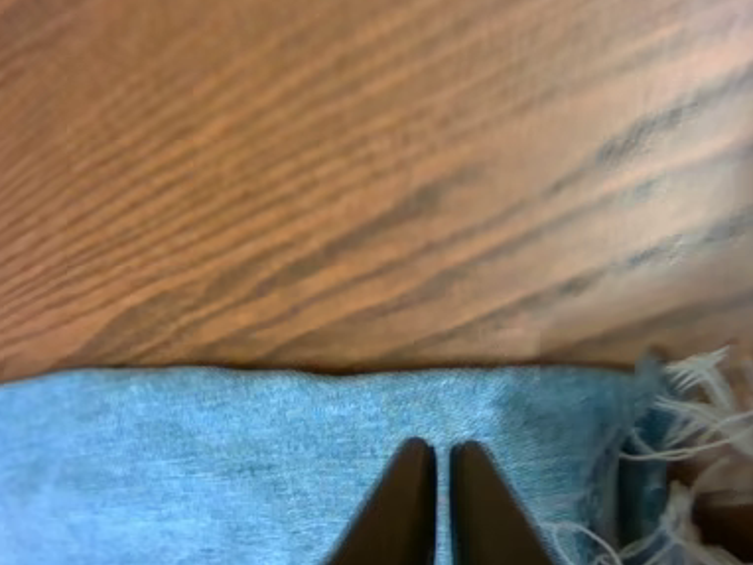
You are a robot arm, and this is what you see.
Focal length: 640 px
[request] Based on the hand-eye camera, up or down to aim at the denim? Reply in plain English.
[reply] Down from the camera's view.
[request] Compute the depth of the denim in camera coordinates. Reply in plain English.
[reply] Maybe 19.7 cm.
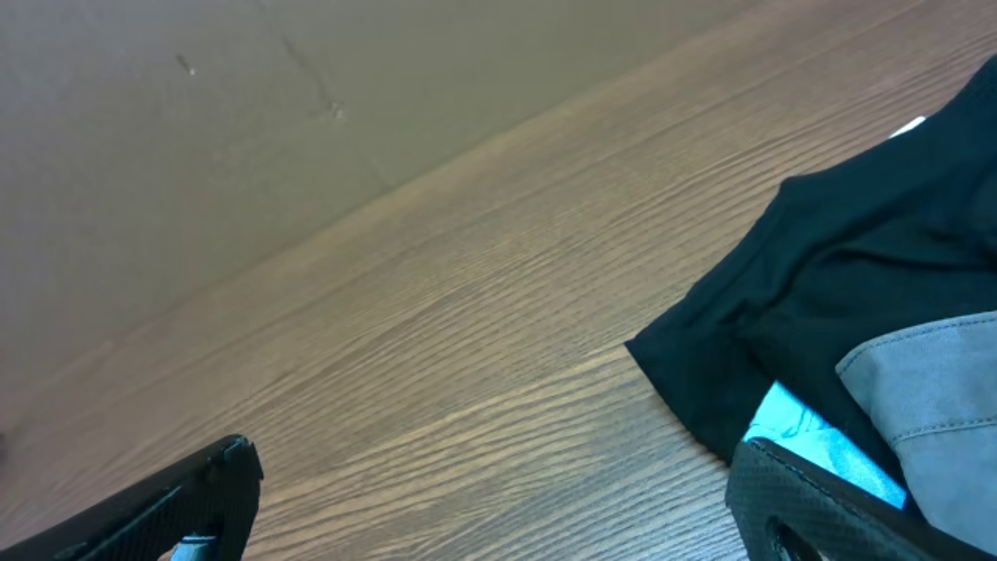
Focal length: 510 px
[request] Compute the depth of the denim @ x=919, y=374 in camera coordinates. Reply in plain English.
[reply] Maybe 17.9 cm.
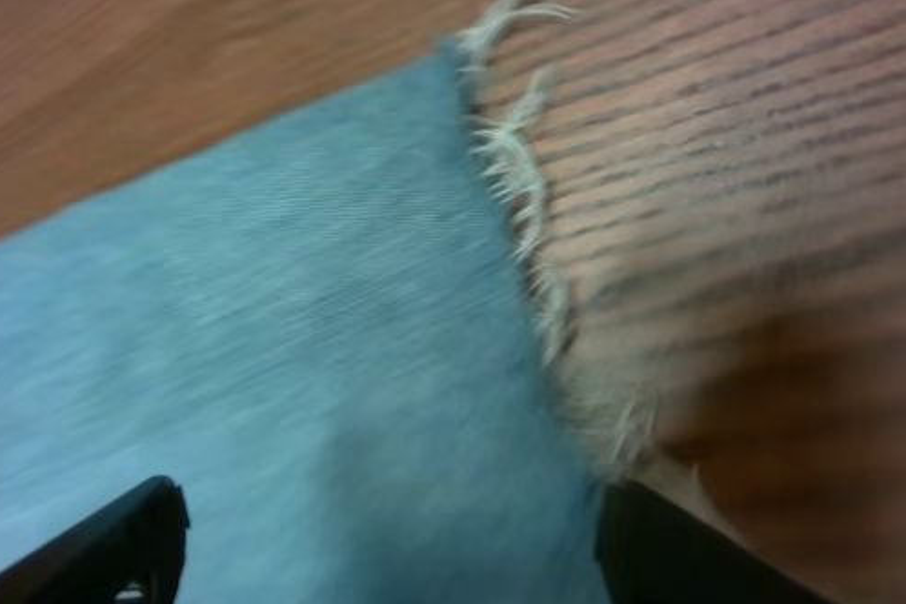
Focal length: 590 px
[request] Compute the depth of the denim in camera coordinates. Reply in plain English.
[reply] Maybe 15.5 cm.
